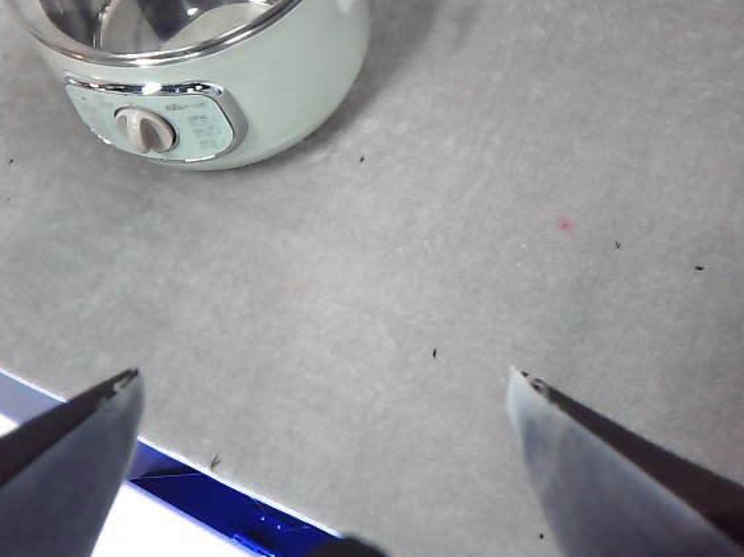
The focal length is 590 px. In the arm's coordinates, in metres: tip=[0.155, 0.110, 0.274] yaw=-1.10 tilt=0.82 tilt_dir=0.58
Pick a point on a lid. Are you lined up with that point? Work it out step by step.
Lid: at (103, 8)
Where the gripper would land if lowered straight down: (382, 493)
Error right in the image ≈ -0.202 m
Error up in the image ≈ 0.340 m
Image right, in the arm's axes = (cos(yaw), sin(yaw)) = (cos(-1.10), sin(-1.10)) = (0.454, -0.891)
Image up, in the arm's axes = (-sin(yaw), cos(yaw)) = (0.891, 0.454)
Move = error right × image right + error up × image up = -0.202 × (0.454, -0.891) + 0.340 × (0.891, 0.454) = (0.211, 0.334) m
Goal = tip + move = (0.155, 0.110) + (0.211, 0.334) = (0.366, 0.444) m
Length of the move = √(0.211² + 0.334²) = 0.395 m
Lined up (within 0.02 m)? 0.395 ≥ 0.02, so no
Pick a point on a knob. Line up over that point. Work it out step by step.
Knob: at (140, 127)
Where the gripper would land if lowered straight down: (382, 493)
Error right in the image ≈ -0.147 m
Error up in the image ≈ 0.213 m
Image right, in the arm's axes = (cos(yaw), sin(yaw)) = (cos(-1.10), sin(-1.10)) = (0.454, -0.891)
Image up, in the arm's axes = (-sin(yaw), cos(yaw)) = (0.891, 0.454)
Move = error right × image right + error up × image up = -0.147 × (0.454, -0.891) + 0.213 × (0.891, 0.454) = (0.123, 0.228) m
Goal = tip + move = (0.155, 0.110) + (0.123, 0.228) = (0.278, 0.338) m
Length of the move = √(0.123² + 0.228²) = 0.259 m
Already lined up (within 0.02 m)? 0.259 ≥ 0.02, so no
